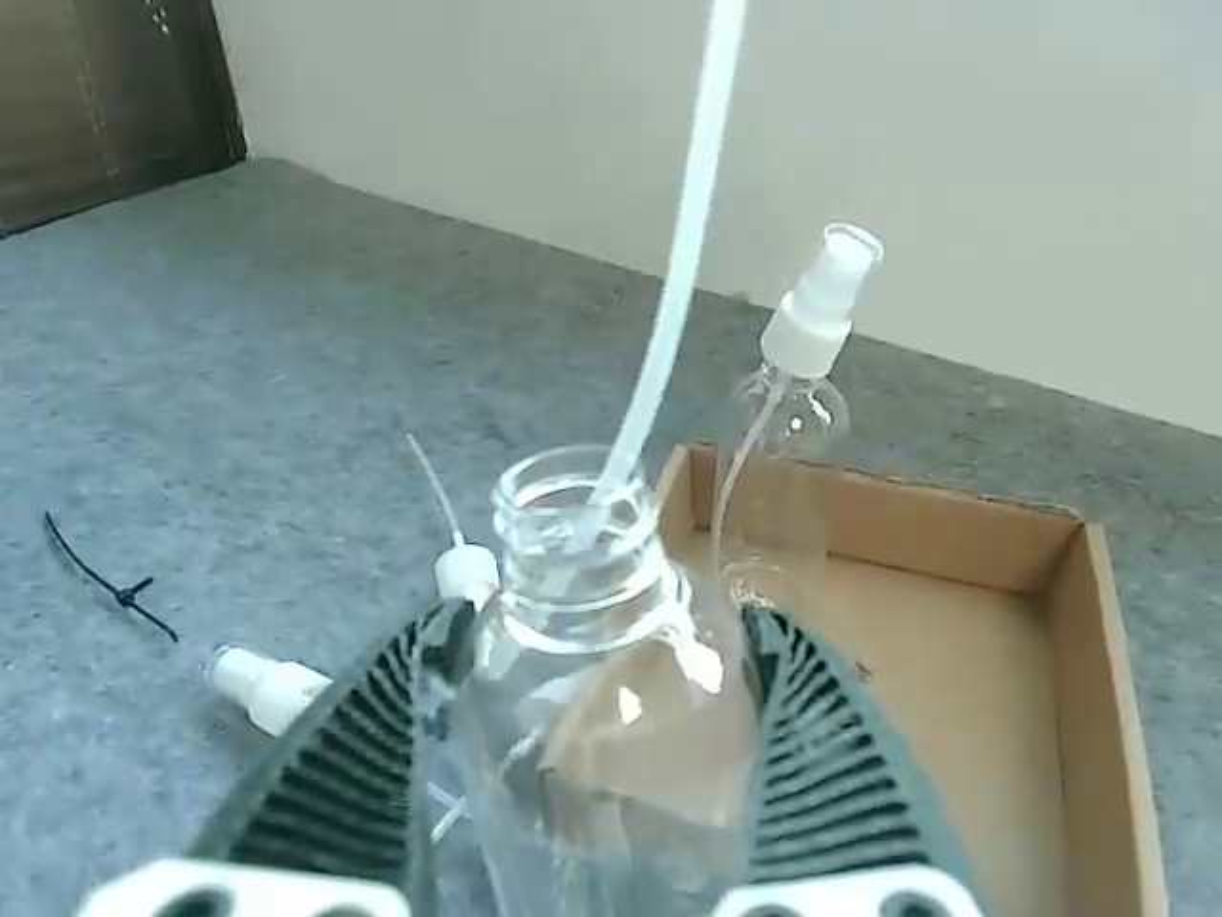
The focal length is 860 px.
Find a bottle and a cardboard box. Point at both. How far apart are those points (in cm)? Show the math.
Bottle: pixel (608, 698), depth ≈ 10.3 cm
Cardboard box: pixel (974, 610), depth ≈ 32.3 cm
Gap in the image plane ≈ 13.4 cm
Depth gap = 32.3 − 10.3 = 22.0 cm
Straight-line distance = √(gap in the image plane² + depth gap²) = √(13.4² + 22.0²) = 25.8 cm
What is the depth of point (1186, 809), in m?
0.26
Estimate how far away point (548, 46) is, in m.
0.52
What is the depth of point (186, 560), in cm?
34.1
